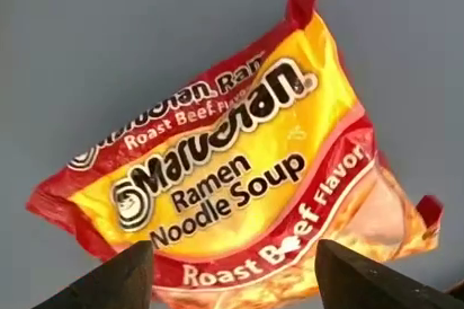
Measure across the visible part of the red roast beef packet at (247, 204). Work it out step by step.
Real size ~ 9.6 cm
Opposite edges: (168, 98), (314, 293)
Apparent size = sqrt((314 - 168)**2 + (293 - 98)**2) = 244 px
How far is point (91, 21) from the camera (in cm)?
14.8
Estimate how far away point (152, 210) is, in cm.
14.6
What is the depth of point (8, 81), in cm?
16.3
